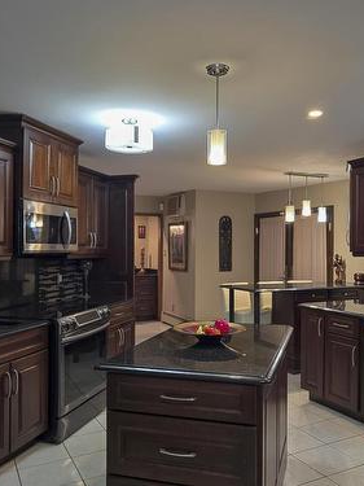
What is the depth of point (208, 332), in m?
2.331
